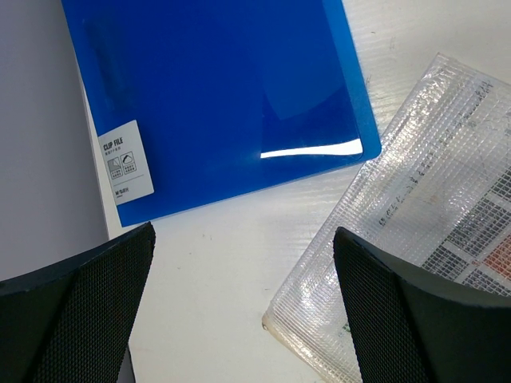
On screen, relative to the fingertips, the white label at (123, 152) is higher.
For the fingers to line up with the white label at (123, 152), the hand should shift 12.1 centimetres left.
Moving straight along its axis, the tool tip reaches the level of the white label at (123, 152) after 13.6 centimetres.
